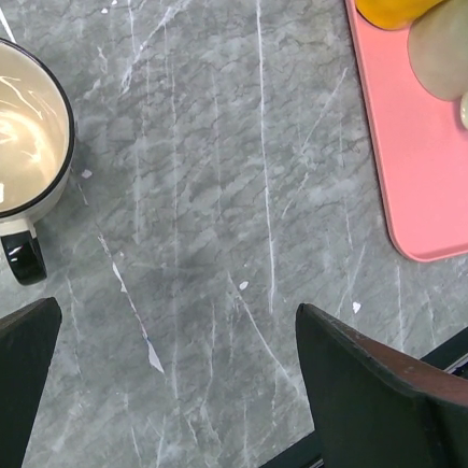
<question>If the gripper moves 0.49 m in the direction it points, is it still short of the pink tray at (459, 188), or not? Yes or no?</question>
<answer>No</answer>
